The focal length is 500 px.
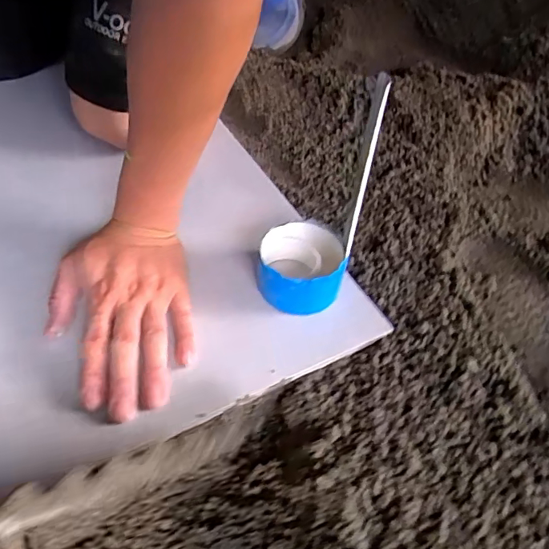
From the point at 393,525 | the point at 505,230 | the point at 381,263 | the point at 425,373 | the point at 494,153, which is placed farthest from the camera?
the point at 494,153

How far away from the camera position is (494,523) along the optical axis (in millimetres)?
343

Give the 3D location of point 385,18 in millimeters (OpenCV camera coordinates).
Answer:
(201, -462, 883)

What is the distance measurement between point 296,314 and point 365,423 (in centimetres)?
10.3

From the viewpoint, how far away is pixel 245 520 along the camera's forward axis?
367mm

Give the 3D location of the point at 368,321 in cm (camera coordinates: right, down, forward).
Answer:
(8.0, 4.0, 43.6)

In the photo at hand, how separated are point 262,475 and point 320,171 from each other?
33.0 centimetres

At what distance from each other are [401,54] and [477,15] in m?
0.143

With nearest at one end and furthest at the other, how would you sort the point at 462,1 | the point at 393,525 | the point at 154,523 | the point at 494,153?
the point at 393,525, the point at 154,523, the point at 494,153, the point at 462,1

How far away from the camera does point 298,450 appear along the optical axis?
0.387m

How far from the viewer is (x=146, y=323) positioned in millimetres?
394

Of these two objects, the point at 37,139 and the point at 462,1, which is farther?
the point at 462,1

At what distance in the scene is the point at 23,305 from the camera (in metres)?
0.427

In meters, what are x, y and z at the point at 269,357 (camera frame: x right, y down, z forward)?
(-0.004, 0.065, 0.403)

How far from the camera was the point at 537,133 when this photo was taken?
0.651 metres

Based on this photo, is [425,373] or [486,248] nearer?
[425,373]

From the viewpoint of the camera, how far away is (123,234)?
0.421m

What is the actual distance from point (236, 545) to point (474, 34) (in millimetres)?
824

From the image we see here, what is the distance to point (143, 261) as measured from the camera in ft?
1.369

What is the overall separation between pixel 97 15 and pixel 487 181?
488mm

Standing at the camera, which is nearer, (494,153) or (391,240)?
(391,240)

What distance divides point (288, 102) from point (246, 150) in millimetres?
116

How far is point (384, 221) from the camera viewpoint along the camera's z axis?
20.21 inches
